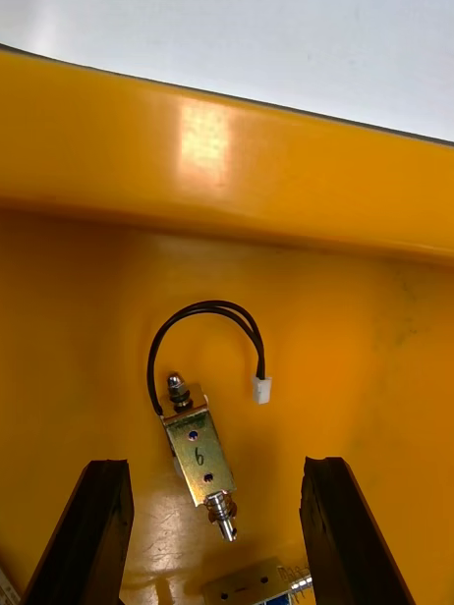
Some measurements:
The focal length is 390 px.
What depth does the camera see the surface at (139, 453) at? Use a full sentence.
In this image, the depth of the surface at (139, 453) is roughly 0.126 m.
0.044 m — is the surface at (261, 6) closer than that to the camera?
Nope
For this image, determine the depth of the surface at (314, 291). Use a full sentence.
Seen from the camera, the surface at (314, 291) lies at a depth of 0.128 m.
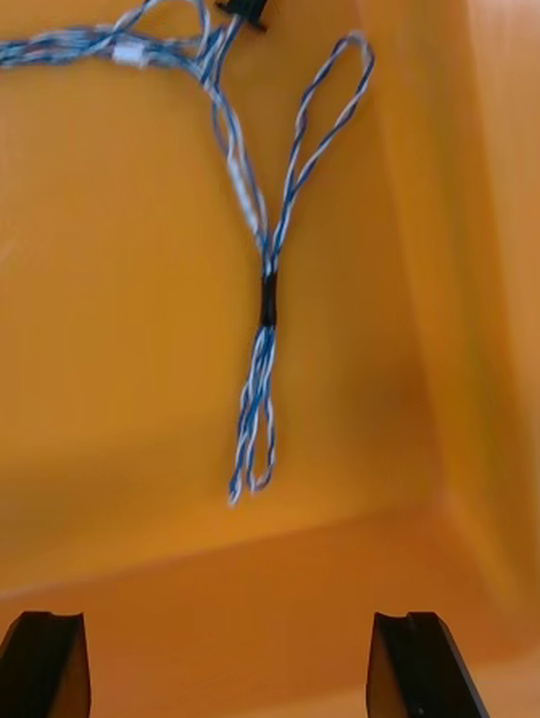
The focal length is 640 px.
What depth does the camera see the orange-looking bin at pixel (477, 213) at? Use a full sentence.
In this image, the depth of the orange-looking bin at pixel (477, 213) is roughly 0.149 m.
0.3 m — is the surface at (300, 111) closer than that to the camera?
Yep
For this image, determine the depth of the surface at (292, 121). Use a full sentence.
Seen from the camera, the surface at (292, 121) lies at a depth of 0.179 m.
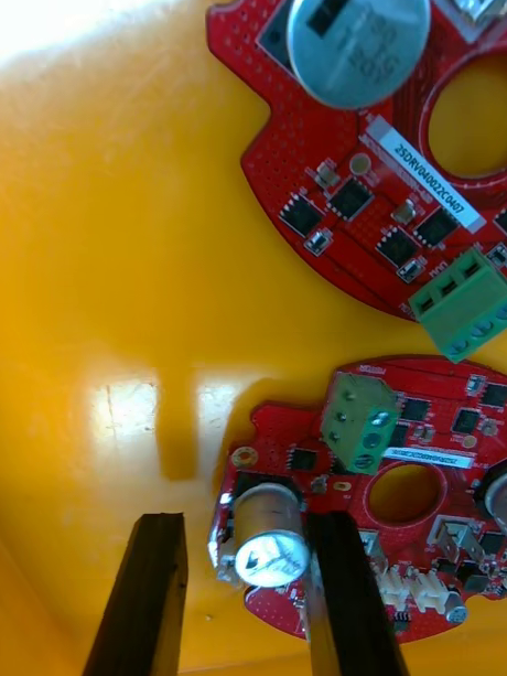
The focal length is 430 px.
What depth does the camera see the surface at (261, 447) at? Use a full sentence.
In this image, the depth of the surface at (261, 447) is roughly 0.102 m.
0.2 m — is the surface at (274, 257) closer than that to the camera?
Yep
For this image, determine the depth of the round red circuit board at pixel (302, 460). Use a full sentence.
Seen from the camera, the round red circuit board at pixel (302, 460) lies at a depth of 0.103 m.
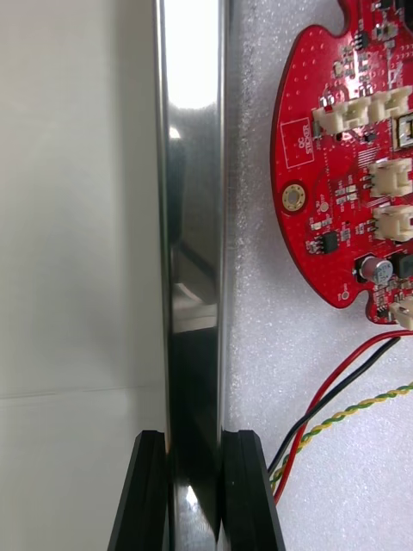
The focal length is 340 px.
What depth does the camera see the red circuit board at pixel (344, 172) at? Use a full sentence.
In this image, the depth of the red circuit board at pixel (344, 172) is roughly 0.109 m.
0.2 m — is the surface at (18, 469) closer than that to the camera?
Yep
For this image, determine the depth of the surface at (80, 479). Use a full sentence.
Seen from the camera, the surface at (80, 479) lies at a depth of 0.138 m.
